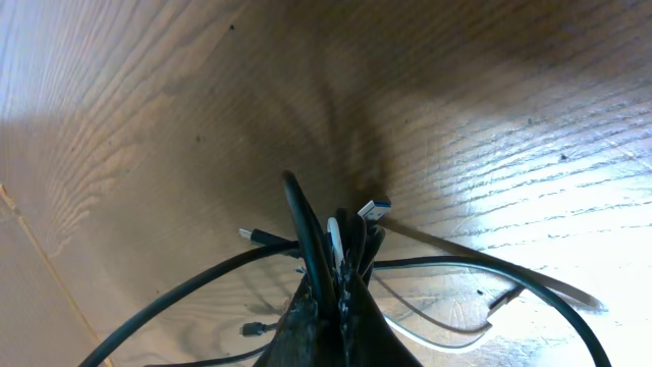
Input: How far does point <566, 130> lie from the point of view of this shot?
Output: Roughly 112 mm.
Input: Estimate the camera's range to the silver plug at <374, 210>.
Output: Roughly 164 mm.
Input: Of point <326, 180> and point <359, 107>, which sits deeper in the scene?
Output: Point <326, 180>.
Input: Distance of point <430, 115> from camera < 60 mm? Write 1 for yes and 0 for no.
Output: 0
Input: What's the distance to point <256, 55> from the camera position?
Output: Roughly 177 mm.
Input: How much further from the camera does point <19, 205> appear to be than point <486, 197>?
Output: Roughly 549 mm.
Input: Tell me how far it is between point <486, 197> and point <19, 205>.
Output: Roughly 891 mm.
